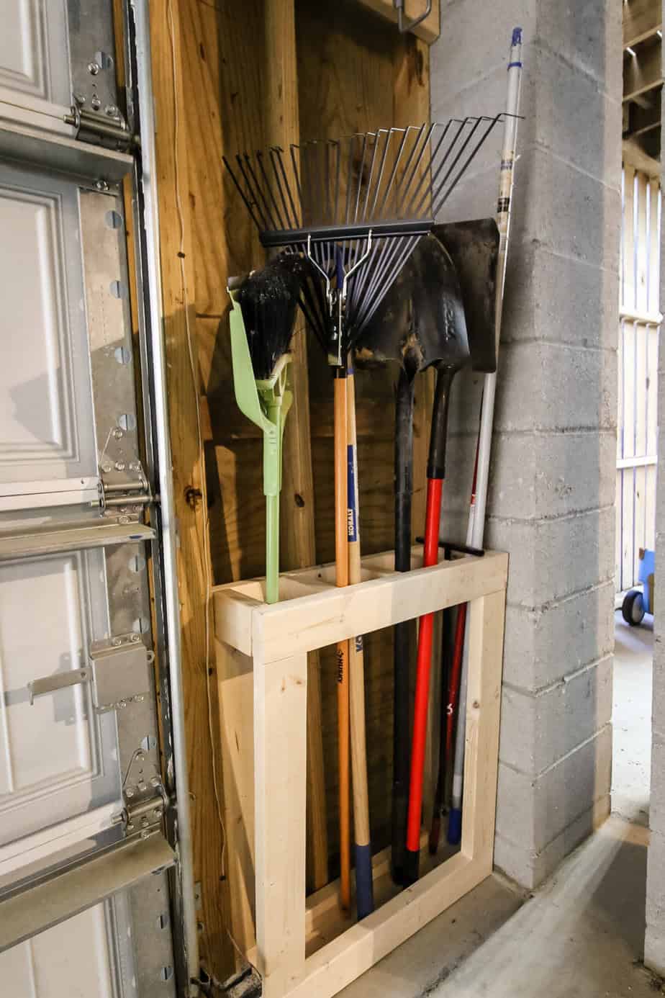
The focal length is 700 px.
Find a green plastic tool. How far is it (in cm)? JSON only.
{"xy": [270, 422], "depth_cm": 129.6}
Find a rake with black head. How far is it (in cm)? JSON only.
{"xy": [350, 258], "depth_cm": 138.8}
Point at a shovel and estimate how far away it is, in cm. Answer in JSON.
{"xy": [414, 345], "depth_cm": 148.1}
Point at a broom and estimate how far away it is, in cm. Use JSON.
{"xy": [265, 383], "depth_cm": 128.5}
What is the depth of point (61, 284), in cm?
124.8
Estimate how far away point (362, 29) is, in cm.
166.3
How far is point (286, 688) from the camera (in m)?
1.280
